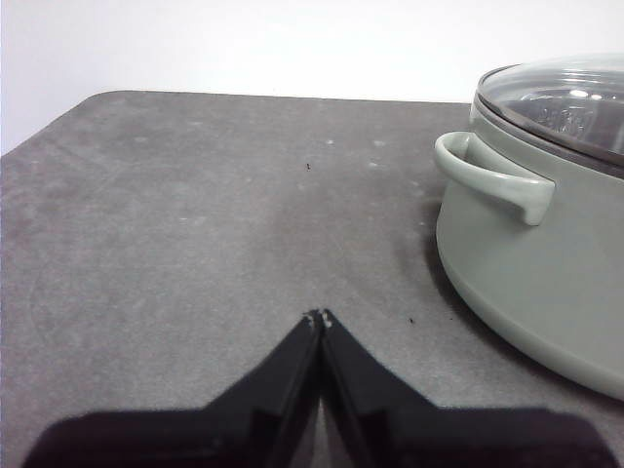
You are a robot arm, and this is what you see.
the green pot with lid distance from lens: 22.7 centimetres
